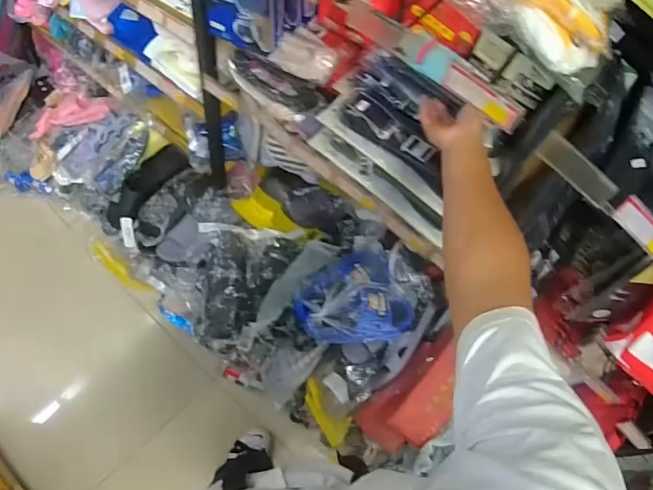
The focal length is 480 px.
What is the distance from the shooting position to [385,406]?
3.514 feet

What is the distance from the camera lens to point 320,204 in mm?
1201

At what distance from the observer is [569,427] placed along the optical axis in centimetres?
24.7

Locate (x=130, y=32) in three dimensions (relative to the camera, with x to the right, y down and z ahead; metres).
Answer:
(-0.464, -0.524, 1.030)

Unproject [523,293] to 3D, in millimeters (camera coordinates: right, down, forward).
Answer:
(187, 46, 426)

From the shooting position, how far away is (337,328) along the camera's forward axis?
1133 mm

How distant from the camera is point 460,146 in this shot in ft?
1.926

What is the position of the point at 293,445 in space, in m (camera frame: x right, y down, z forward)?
(-0.078, 0.629, 1.426)

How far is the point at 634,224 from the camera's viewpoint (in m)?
0.473

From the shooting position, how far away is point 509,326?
0.361 meters

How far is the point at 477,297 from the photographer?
16.88 inches

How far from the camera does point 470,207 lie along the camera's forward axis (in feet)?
1.678
